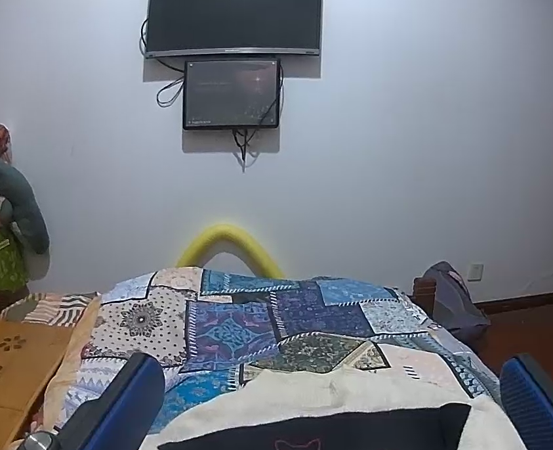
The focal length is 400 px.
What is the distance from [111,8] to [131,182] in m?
0.789

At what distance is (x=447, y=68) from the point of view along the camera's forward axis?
1659 mm

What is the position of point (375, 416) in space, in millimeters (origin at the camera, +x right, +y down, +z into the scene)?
(123, 248, 470)

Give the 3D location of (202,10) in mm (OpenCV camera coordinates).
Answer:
(-326, -869, 1468)

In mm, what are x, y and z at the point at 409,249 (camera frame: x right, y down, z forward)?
(623, 116, 1829)

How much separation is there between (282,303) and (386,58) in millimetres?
1233

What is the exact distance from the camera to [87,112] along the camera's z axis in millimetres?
1579

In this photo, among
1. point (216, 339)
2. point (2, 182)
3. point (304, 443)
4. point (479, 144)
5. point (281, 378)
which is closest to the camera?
point (304, 443)

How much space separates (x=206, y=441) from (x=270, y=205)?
133.4 cm

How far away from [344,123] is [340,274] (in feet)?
2.234

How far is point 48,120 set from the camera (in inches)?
61.56

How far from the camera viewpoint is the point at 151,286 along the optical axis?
0.961 meters

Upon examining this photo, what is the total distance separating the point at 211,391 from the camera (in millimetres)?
579

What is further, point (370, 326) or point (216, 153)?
point (216, 153)

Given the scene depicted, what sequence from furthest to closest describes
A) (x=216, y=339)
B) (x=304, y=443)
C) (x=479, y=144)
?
1. (x=479, y=144)
2. (x=216, y=339)
3. (x=304, y=443)

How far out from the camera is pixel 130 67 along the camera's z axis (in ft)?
5.114

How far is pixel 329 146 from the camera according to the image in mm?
1696

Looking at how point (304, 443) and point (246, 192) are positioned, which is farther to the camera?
point (246, 192)

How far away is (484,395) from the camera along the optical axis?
1.605 ft

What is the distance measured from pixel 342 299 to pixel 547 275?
5.638ft

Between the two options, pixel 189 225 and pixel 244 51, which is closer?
pixel 244 51

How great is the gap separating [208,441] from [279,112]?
4.463ft

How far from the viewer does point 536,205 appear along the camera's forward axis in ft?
6.060
